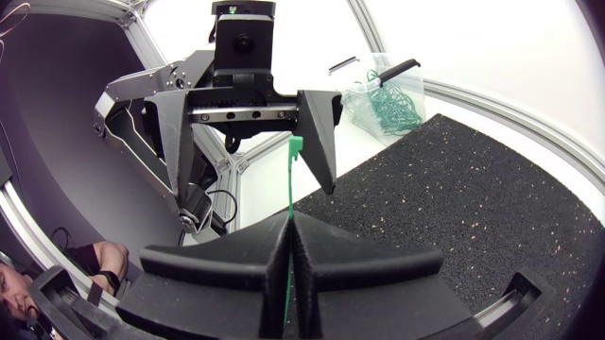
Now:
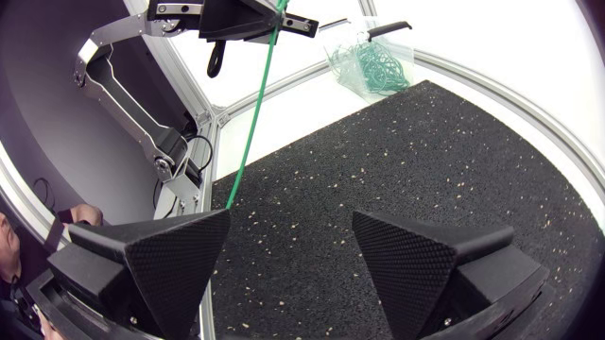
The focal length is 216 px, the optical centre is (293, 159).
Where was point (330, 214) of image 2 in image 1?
hidden
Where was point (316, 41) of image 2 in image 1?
[327, 80]
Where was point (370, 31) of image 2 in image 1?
[380, 75]
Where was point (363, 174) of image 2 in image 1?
[383, 223]
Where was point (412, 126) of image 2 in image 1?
[428, 168]
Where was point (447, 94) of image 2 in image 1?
[459, 128]
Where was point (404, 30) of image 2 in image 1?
[413, 68]
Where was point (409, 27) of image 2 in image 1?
[418, 65]
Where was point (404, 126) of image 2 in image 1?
[419, 168]
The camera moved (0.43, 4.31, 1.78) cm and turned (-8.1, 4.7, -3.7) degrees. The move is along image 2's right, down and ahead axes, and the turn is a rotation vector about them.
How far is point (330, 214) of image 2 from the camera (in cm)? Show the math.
Same point in image 1: hidden, so can't triangulate
Depth: about 29.8 cm
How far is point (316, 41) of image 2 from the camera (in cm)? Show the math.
Same point in image 1: (327, 80)
Lens distortion: too large to triangulate
Depth: about 70.6 cm
